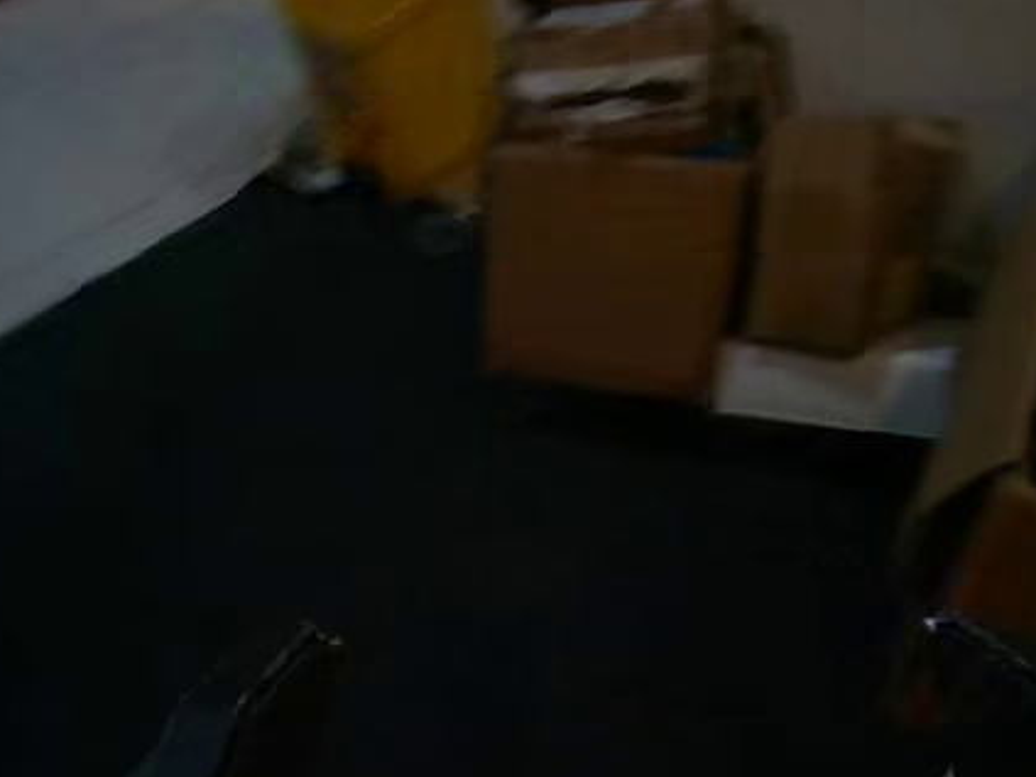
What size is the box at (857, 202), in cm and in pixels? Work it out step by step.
Physical span ≈ 22.1 cm
Opposite edges: (844, 357), (865, 117)
Span in the image = √((865 − 844)² + (357 − 117)²) = 241 px
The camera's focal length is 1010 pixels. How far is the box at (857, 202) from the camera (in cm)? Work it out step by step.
Depth = focal length × physical span ÷ span in the image = 1010 × 22.1 ÷ 241 = 92.6 cm
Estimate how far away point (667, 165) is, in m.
0.99
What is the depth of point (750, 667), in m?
0.97
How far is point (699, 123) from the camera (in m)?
0.98
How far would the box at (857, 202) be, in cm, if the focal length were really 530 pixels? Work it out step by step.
Depth = focal length × physical span ÷ span in the image = 530 × 22.1 ÷ 241 = 48.6 cm
